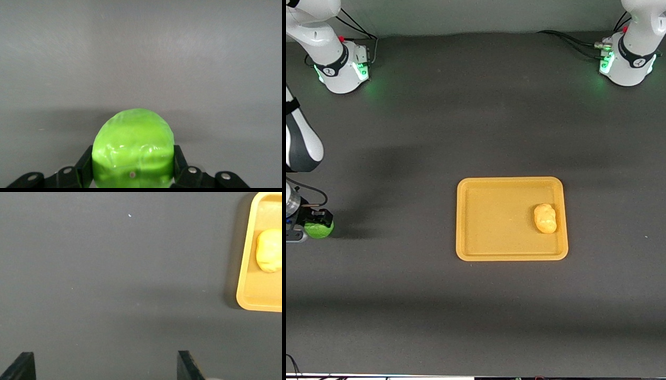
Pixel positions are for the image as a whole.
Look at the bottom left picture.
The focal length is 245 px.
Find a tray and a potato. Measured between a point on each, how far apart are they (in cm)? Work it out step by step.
Tray: pixel (246, 279), depth ≈ 56.0 cm
Potato: pixel (274, 250), depth ≈ 49.1 cm
Gap in the image plane ≈ 6.4 cm
Depth gap = 56.0 - 49.1 = 6.9 cm
Distance = √(gap in the image plane² + depth gap²) = √(6.4² + 6.9²) = 9.4 cm
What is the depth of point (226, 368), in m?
0.617
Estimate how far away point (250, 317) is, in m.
0.585
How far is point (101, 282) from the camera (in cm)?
57.5
